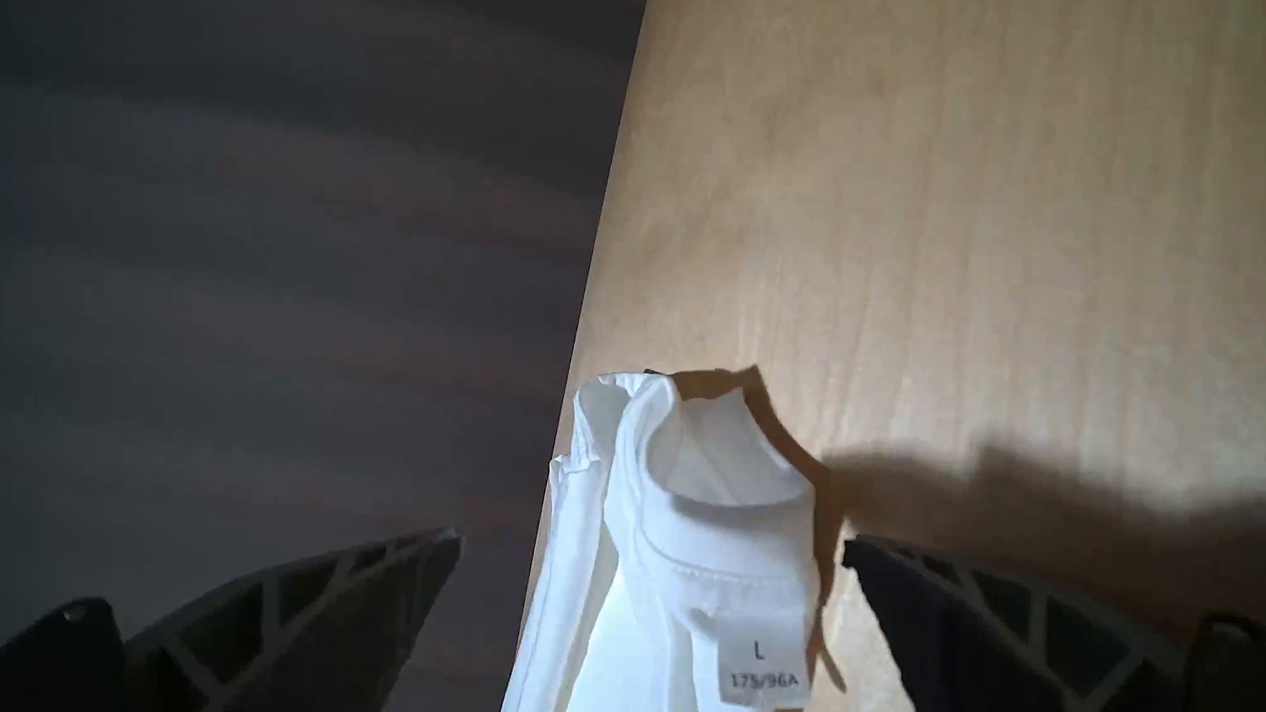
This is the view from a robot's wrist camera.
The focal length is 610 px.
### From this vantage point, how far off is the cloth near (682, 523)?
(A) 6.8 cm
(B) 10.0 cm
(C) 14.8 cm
C

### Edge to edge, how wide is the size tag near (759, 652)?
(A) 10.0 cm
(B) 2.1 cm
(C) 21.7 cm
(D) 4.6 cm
B

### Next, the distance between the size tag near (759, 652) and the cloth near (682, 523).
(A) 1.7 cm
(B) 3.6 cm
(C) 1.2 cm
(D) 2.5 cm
B

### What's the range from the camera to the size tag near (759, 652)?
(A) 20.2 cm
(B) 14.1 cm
B

